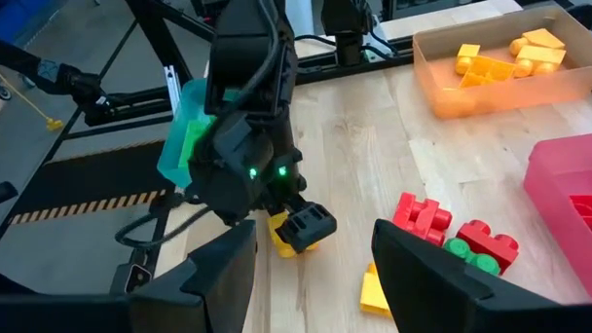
[request] My fingers need to get to the yellow block at (375,305). Left or right, up or down, forward or back, by how much each? [centimeters] Roughly is fine.
[reply] Head 9 cm to the right, 20 cm down and 19 cm forward.
